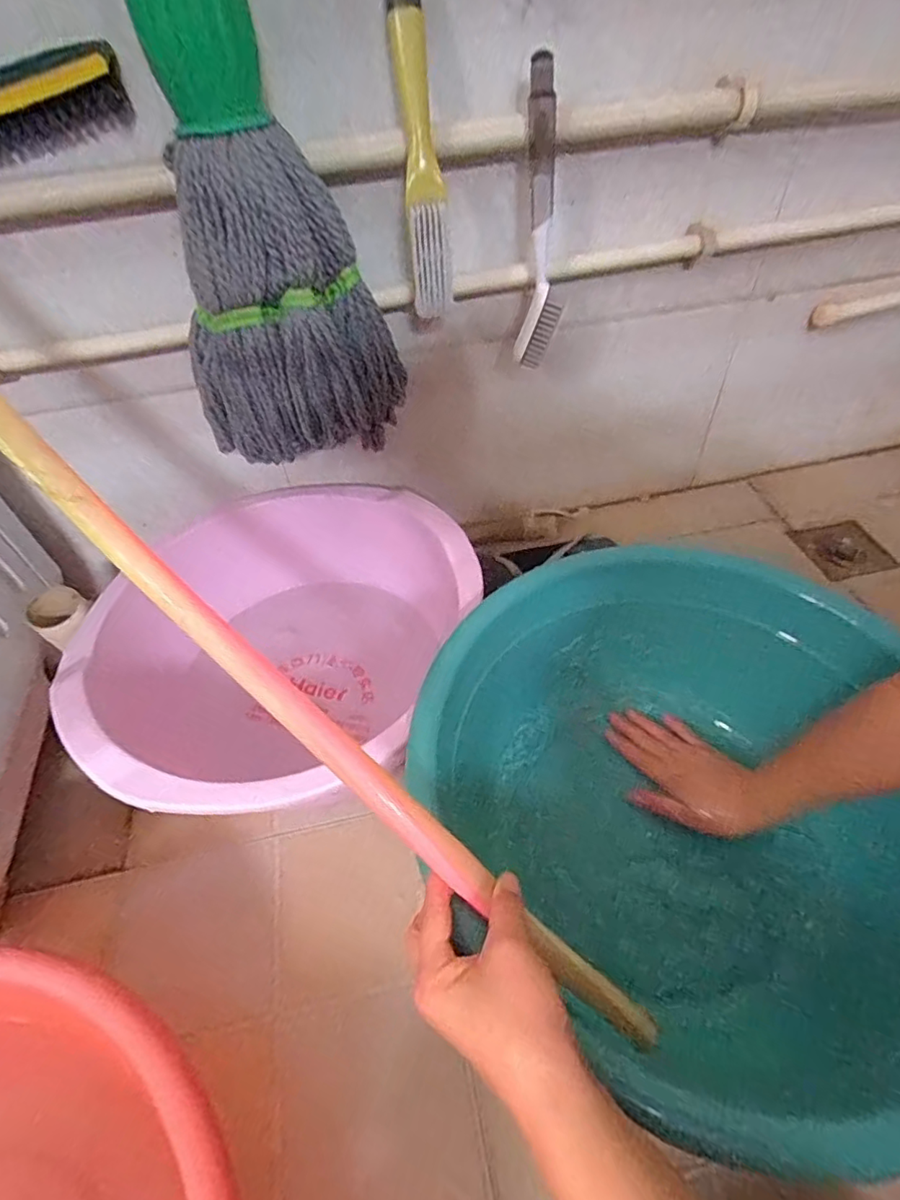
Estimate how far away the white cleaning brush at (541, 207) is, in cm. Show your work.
Edge pixels: (553, 54), (534, 366)
True span across the line of sight ~ 29.3 cm
Span in the image = sqrt((553 - 534)**2 + (366 - 54)**2) = 313 px
Focal length ~ 550 px
Depth = focal length * true span / span in the image = 550 * 29.3 / 313 = 51.5 cm
